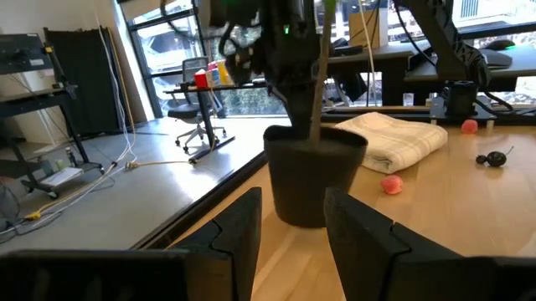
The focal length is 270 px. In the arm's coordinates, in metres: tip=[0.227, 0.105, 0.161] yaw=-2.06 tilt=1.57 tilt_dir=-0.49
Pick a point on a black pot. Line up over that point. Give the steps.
Black pot: at (307, 170)
Spot straight below the gripper: below the picture
Error right in the picture ≈ 0.022 m
Error up in the picture ≈ 0.177 m
Picture right, in the arm's axes = (cos(yaw), sin(yaw)) = (cos(-2.06), sin(-2.06)) = (-0.470, -0.883)
Picture up, in the arm's axes = (-sin(yaw), cos(yaw)) = (0.883, -0.470)
Move = error right * picture right + error up * picture up = 0.022 * (-0.470, -0.883) + 0.177 * (0.883, -0.470) = (0.146, -0.103) m
New position = tip + move = (0.227, 0.105) + (0.146, -0.103) = (0.373, 0.002) m
Distance to move = sqrt(0.146^2 + (-0.103)^2) = 0.179 m
Lined up before moving (within 0.02 m)? 0.179 >= 0.02, so no
